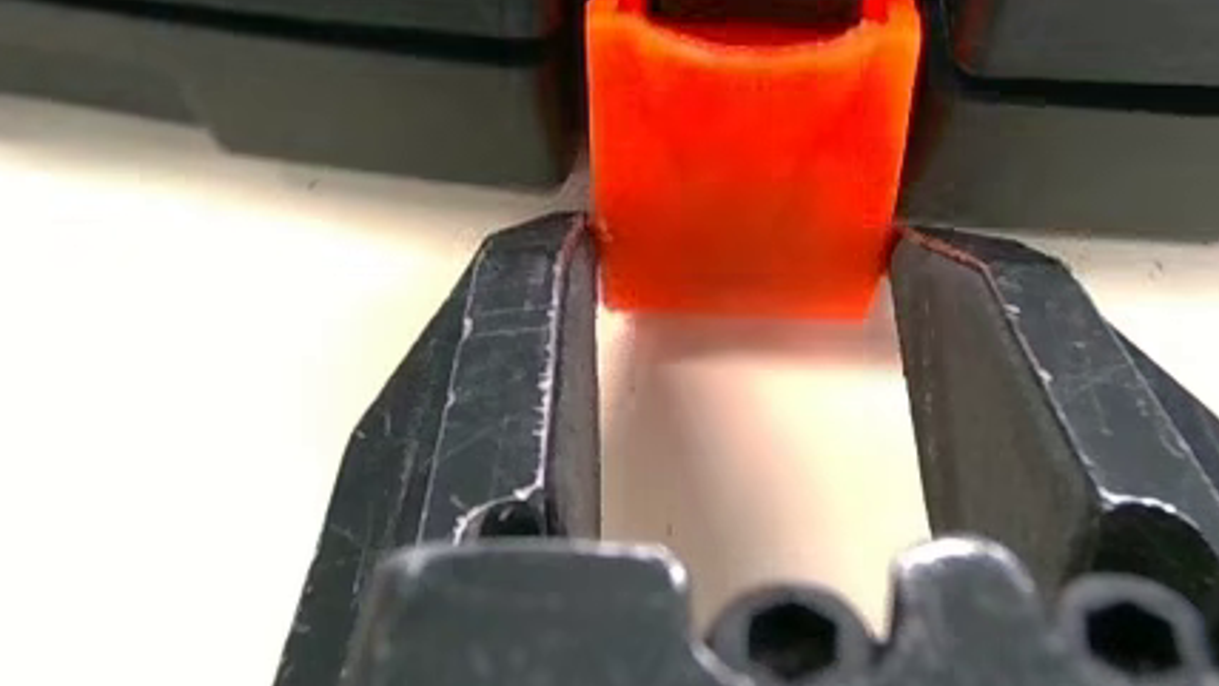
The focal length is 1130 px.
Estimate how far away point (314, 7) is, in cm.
9.7
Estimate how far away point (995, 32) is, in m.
0.09
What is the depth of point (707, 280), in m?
0.11
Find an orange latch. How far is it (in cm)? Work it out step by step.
Position in the image: (747, 58)
Endpoints: (591, 112), (907, 127)
Apparent span = sqrt((907 - 591)**2 + (127 - 112)**2) = 316 px
Actual span ~ 2.6 cm
Distance = focal length * actual span / apparent span = 1130 * 2.6 / 316 = 9.3 cm
